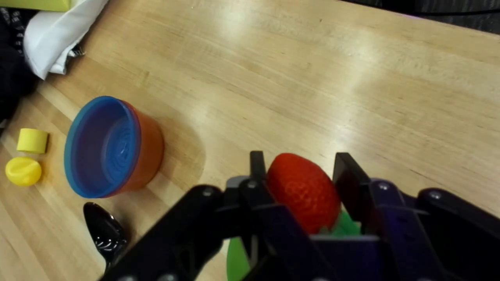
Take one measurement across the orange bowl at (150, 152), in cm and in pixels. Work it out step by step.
True size: about 9.3 cm
Opposite edges: (133, 190), (147, 115)
Size in pixels = sqrt((147 - 133)^2 + (190 - 115)^2) = 76 px
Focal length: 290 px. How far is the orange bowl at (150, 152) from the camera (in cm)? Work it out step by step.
Depth = focal length * true size / size in pixels = 290 * 9.3 / 76 = 35.5 cm
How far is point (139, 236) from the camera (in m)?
0.357
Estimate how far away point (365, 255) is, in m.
0.087
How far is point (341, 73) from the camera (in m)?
0.276
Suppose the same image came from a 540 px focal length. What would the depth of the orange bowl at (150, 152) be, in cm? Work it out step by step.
Depth = focal length * true size / size in pixels = 540 * 9.3 / 76 = 66.1 cm
